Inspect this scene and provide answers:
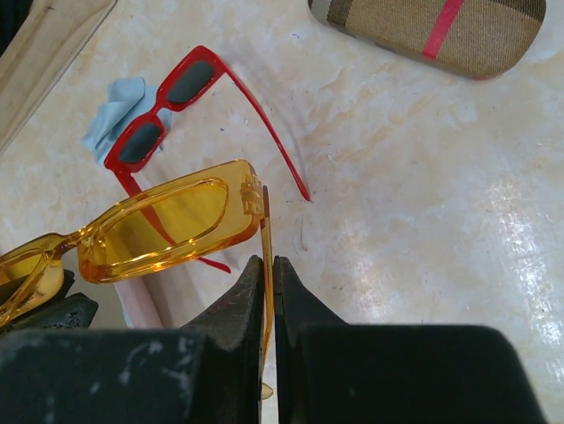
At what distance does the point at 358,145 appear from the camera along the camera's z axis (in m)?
0.279

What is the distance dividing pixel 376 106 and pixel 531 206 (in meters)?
0.130

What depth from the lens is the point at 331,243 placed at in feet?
0.947

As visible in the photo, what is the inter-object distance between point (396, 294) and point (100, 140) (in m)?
0.314

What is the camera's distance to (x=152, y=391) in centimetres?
3.0

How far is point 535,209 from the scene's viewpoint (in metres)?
0.235

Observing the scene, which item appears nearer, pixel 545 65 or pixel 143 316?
pixel 545 65

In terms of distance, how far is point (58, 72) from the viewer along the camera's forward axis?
395mm

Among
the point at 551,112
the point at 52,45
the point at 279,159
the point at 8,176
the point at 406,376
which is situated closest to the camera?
the point at 406,376

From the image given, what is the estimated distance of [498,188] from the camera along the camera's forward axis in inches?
9.58

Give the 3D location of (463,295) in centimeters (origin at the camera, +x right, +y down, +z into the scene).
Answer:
(13.3, 6.1, 25.3)

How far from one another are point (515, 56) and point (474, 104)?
39 millimetres

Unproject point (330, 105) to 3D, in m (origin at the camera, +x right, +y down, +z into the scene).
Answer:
(0.040, -0.087, 0.286)

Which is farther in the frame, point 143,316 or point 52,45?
point 52,45

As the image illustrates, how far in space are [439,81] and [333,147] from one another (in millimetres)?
92

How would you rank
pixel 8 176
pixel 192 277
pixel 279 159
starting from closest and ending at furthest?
pixel 279 159
pixel 192 277
pixel 8 176

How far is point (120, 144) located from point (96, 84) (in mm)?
119

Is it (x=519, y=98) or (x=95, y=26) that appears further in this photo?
(x=95, y=26)

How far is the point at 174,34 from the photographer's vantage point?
342 millimetres

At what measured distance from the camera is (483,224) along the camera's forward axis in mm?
247

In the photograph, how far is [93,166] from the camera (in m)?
0.386

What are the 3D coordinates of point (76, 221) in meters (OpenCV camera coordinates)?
(-0.237, 0.011, 0.397)
